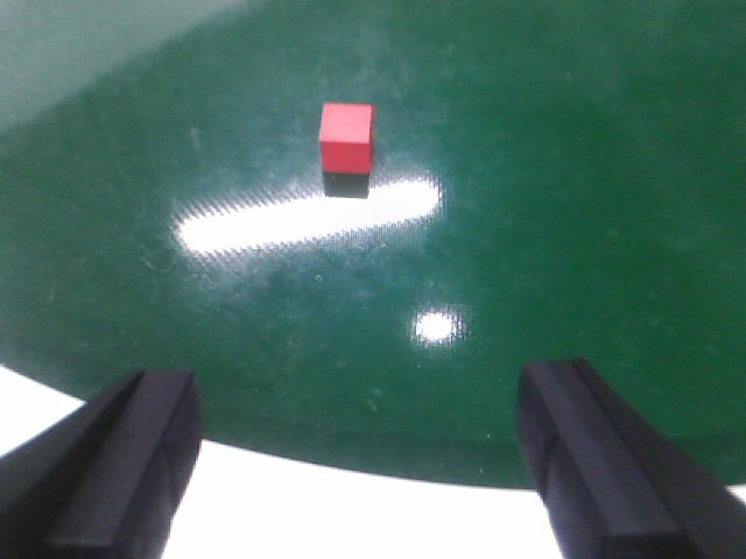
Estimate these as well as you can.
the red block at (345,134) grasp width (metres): 0.035
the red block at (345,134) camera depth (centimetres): 39.3
